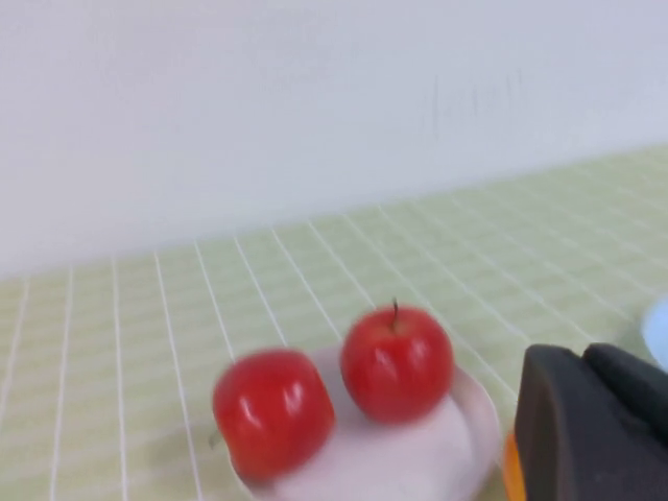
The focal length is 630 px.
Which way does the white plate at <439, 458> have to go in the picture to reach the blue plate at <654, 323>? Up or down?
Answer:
Up
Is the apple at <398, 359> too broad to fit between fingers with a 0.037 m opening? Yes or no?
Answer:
Yes
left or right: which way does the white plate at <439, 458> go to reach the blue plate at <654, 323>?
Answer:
Right
